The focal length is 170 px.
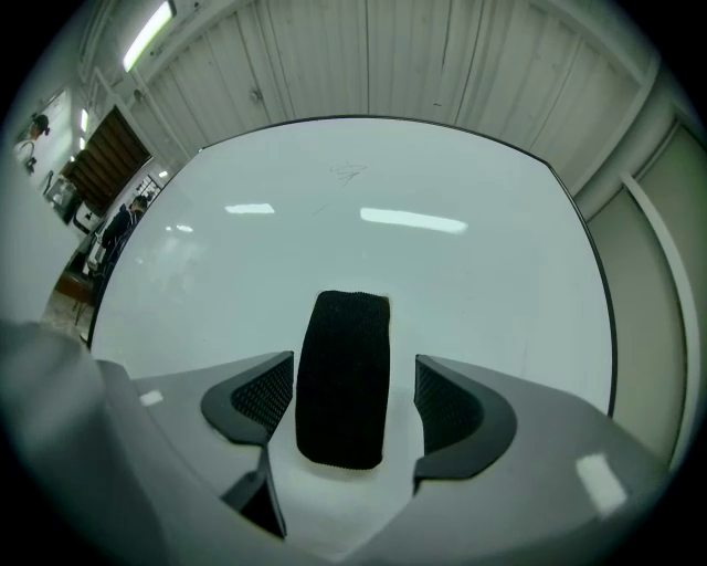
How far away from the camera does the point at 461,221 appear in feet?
0.49

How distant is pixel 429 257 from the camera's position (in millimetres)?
139

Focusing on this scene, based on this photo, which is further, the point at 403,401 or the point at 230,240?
the point at 230,240

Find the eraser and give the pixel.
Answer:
[344,375]

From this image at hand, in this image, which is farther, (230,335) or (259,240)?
(259,240)

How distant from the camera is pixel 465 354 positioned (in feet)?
0.36

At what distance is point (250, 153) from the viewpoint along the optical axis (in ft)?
0.84

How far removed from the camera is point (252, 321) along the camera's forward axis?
13.7 centimetres

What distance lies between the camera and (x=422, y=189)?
0.17 m

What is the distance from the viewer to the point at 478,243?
138mm

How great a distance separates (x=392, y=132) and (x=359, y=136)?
5.7cm

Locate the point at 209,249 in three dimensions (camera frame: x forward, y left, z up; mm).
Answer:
(175, 188, 41)

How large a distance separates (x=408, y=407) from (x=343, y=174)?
25.0 cm

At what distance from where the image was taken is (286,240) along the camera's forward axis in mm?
163

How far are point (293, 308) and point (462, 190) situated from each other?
8.78 inches

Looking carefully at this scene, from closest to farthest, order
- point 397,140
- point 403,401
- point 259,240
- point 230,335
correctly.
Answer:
point 403,401, point 230,335, point 259,240, point 397,140

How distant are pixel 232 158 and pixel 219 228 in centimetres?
21.9

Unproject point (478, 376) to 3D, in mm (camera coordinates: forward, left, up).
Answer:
(56, -53, -41)
